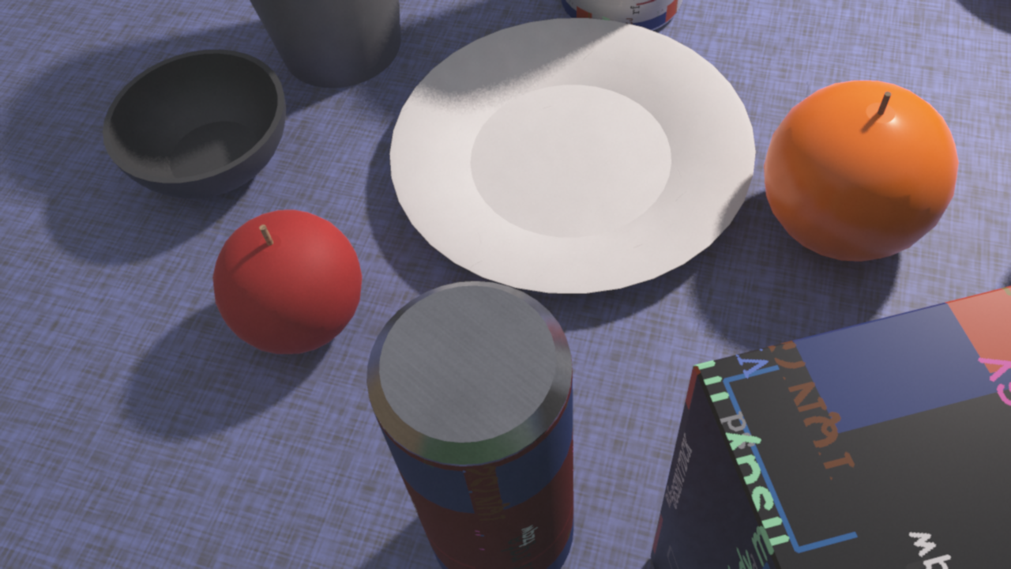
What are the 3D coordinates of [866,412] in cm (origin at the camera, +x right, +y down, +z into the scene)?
(7.9, 2.8, 20.1)

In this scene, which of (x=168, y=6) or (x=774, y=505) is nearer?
(x=774, y=505)

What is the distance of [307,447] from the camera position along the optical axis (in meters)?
0.367

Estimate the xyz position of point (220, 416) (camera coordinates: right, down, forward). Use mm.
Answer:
(-118, 54, 378)

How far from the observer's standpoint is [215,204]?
1.445ft

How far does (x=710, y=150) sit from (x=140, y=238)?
270 millimetres

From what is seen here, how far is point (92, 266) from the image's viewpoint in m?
0.425

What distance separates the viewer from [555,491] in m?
0.264

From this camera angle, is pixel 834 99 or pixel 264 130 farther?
pixel 264 130

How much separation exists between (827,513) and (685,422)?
0.048 m

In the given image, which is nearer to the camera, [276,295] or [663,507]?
[663,507]

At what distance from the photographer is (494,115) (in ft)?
1.492

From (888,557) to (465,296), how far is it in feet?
0.384

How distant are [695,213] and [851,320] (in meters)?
0.079

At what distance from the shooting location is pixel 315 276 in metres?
0.354

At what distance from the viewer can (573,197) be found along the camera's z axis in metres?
0.423

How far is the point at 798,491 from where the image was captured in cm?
19.3
